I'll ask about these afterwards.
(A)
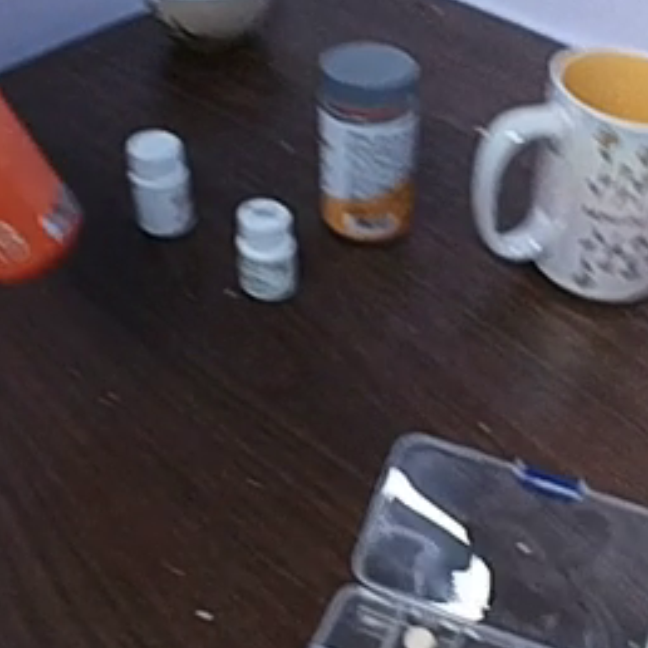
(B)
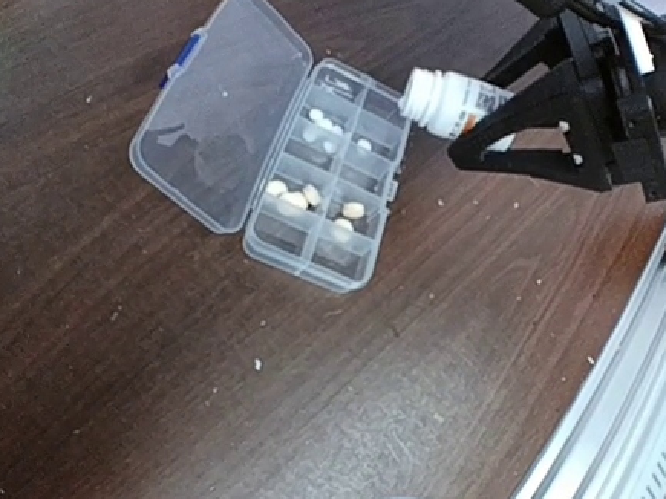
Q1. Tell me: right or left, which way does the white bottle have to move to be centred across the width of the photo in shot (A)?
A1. right

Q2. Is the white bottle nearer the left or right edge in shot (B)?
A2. right

